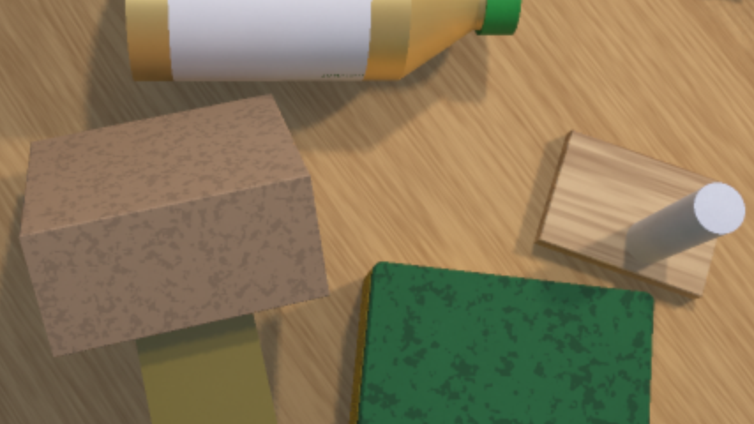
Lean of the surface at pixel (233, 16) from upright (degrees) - 55 deg
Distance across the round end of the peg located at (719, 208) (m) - 0.018 metres
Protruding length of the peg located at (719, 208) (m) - 0.068 metres
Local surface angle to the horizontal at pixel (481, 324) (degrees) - 0 deg
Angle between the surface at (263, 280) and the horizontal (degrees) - 36 deg
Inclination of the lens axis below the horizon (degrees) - 77 deg
